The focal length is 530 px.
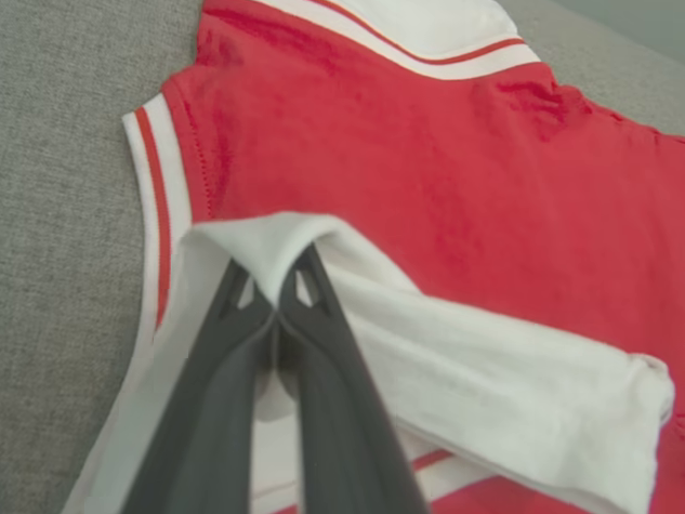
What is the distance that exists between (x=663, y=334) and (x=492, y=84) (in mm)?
130

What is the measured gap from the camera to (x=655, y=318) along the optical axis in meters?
0.249

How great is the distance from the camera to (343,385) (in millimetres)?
72

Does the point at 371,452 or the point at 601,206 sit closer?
the point at 371,452

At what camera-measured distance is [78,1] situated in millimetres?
170

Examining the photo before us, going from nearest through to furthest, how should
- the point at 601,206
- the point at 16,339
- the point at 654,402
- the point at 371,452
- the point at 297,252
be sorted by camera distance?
the point at 371,452
the point at 297,252
the point at 16,339
the point at 654,402
the point at 601,206

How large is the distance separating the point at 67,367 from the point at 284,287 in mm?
82

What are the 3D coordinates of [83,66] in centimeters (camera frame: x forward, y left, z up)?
(16.2, 8.7, 6.4)

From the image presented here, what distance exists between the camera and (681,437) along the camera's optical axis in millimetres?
229

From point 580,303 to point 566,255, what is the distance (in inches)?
0.79

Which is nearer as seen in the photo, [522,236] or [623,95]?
[522,236]

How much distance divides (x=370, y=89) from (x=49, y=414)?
6.31 inches

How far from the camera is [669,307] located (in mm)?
257

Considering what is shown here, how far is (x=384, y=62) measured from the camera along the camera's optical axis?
21.7 cm

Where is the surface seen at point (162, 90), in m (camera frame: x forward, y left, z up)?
(0.167, 0.060, 0.056)

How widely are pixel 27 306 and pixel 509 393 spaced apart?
0.126 metres

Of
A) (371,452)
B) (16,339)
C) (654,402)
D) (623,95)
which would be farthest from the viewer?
(623,95)

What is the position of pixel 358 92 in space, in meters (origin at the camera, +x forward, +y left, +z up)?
(0.207, -0.006, 0.065)

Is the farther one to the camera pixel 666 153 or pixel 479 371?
pixel 666 153

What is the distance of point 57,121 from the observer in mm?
151

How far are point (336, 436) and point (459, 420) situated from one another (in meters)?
0.080

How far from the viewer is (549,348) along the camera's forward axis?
0.146m

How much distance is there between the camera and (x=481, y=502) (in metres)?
0.169
